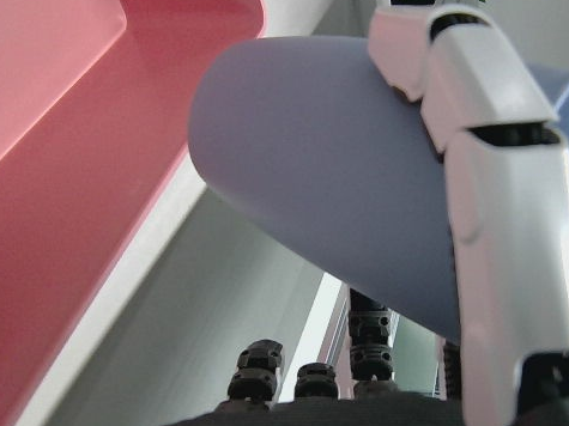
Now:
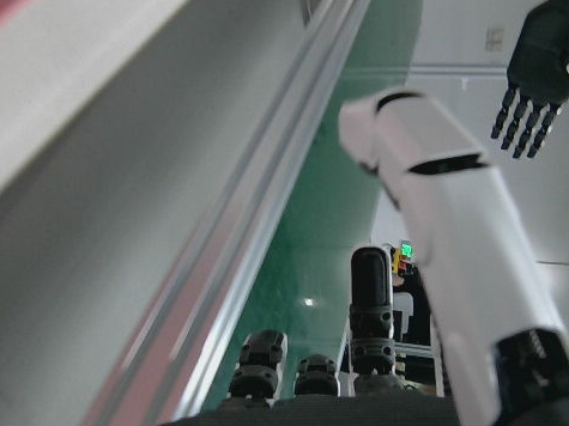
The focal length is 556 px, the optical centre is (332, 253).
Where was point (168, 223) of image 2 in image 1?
[247, 320]
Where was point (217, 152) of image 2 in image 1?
hidden
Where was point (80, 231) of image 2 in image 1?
[175, 348]
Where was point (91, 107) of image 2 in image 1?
[186, 225]
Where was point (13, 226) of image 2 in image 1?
[119, 358]
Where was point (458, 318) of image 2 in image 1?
moved
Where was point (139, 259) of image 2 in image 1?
[223, 361]
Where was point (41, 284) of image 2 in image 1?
[141, 408]
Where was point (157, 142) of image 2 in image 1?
[240, 245]
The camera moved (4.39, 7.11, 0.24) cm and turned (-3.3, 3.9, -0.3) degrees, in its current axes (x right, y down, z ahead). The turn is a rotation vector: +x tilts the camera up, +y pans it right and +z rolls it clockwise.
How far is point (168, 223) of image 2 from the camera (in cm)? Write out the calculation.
In image 1: (247, 320)
Lens distortion: small
Without the rotation = (247, 320) rotated by (3.3, -3.9, 0.3) degrees = (208, 288)
Parallax in y = 288 - 223 = 65 px
Pixels from centre = 288 - 253 = 35 px
Depth = (focal length · move down - pixels from centre · move ahead) / parallax = (556 · 7.11 - 35 · 0.24) / 65 = (3953.16 - 8.4) / 65 = 3944.76 / 65 = 60.7 cm
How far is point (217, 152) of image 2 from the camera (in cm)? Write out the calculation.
In image 1: hidden, so can't triangulate
Depth ≈ 71.0 cm
